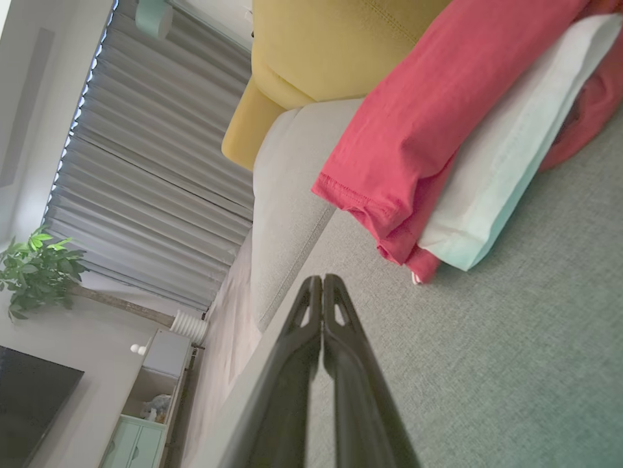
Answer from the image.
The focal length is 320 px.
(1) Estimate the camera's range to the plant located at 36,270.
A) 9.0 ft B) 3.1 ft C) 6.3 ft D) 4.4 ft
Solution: A) 9.0 ft
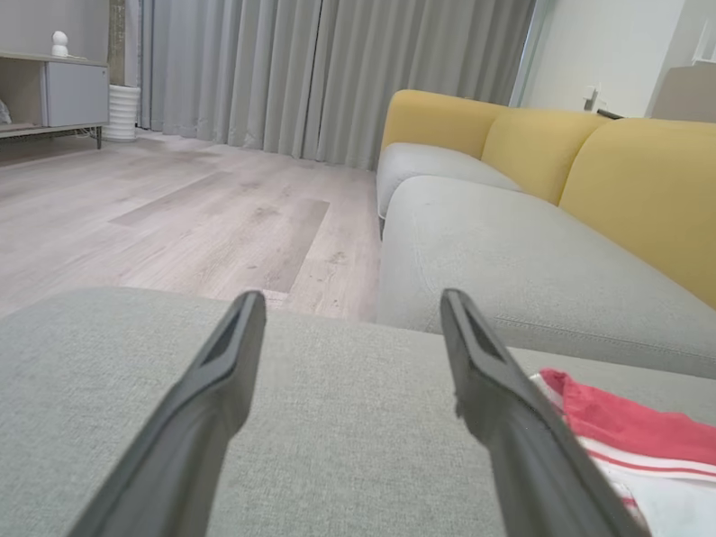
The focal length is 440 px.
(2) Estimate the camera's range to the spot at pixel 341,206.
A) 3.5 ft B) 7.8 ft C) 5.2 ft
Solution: B) 7.8 ft
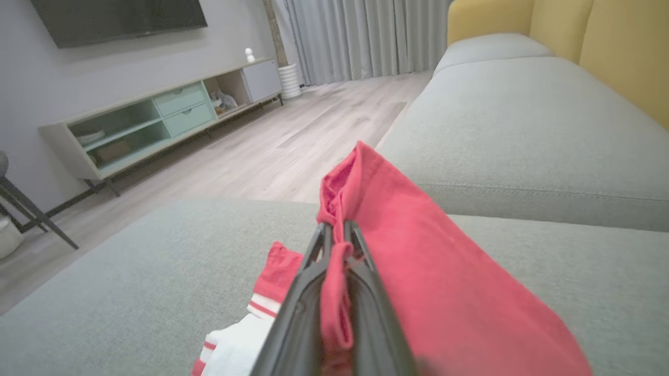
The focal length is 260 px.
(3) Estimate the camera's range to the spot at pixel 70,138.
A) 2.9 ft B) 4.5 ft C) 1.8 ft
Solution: B) 4.5 ft
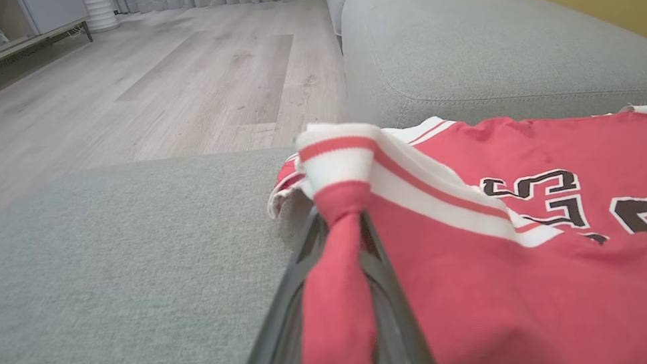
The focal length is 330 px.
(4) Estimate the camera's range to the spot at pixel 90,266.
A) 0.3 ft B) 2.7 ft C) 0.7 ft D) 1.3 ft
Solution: C) 0.7 ft
